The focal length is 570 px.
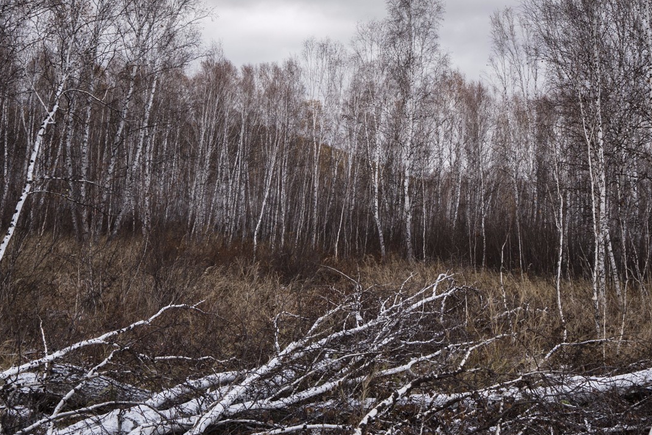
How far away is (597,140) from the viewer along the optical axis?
9269mm

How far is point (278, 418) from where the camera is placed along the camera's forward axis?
3898 mm

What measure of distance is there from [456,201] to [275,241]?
8.65 m

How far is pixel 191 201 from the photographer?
22.6 meters

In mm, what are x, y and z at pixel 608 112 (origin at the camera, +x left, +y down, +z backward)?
(-5375, -2002, -10418)

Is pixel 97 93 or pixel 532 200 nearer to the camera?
pixel 97 93

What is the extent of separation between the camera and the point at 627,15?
9.13m

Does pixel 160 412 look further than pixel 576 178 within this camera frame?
No

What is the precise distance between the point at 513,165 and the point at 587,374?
19.9 metres

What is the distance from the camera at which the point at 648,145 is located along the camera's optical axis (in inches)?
485

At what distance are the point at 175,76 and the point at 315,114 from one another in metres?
7.34

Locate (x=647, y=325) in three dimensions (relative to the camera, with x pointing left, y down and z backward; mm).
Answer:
(-4493, 1490, -7860)

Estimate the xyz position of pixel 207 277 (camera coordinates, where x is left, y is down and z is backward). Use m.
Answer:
(1.92, 0.96, -9.63)

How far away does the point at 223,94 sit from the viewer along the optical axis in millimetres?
24117

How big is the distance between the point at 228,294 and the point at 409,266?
5.22 meters

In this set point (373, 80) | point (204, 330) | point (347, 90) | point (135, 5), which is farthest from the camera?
point (347, 90)

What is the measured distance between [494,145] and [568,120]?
1365 centimetres

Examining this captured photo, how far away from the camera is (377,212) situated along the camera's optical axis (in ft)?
59.3

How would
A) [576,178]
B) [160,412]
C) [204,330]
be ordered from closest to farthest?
1. [160,412]
2. [204,330]
3. [576,178]

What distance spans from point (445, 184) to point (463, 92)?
14.5 ft

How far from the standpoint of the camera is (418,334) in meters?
5.66

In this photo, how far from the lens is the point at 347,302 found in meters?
5.65
